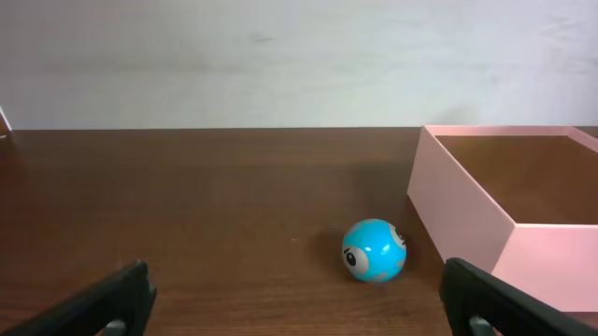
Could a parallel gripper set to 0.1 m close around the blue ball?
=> Yes
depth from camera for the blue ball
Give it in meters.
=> 0.265
